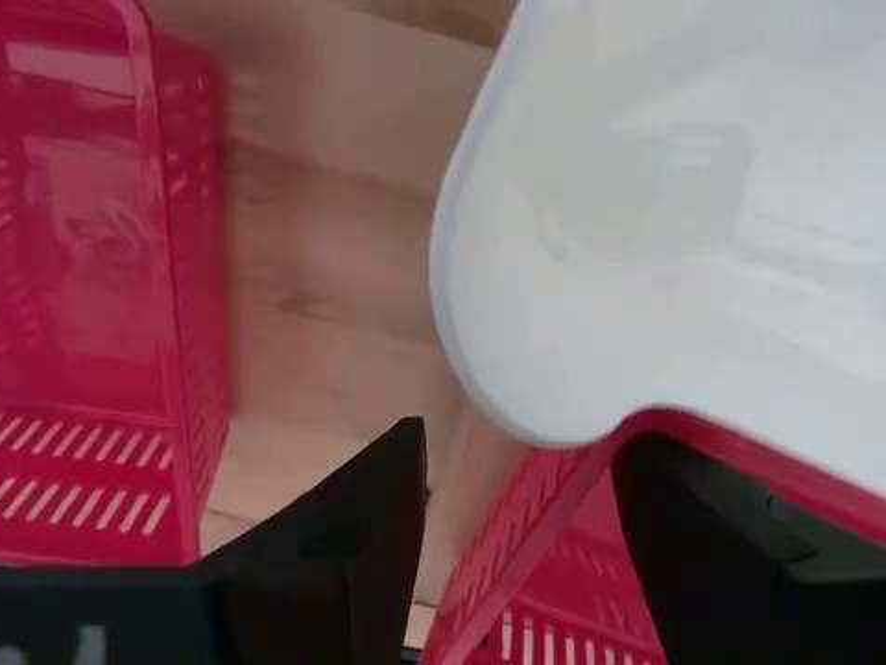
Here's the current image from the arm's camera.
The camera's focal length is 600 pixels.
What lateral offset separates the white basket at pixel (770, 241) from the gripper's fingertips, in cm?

About 7.7 cm to the right, I think.

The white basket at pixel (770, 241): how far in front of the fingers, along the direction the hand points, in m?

0.078 m or so.

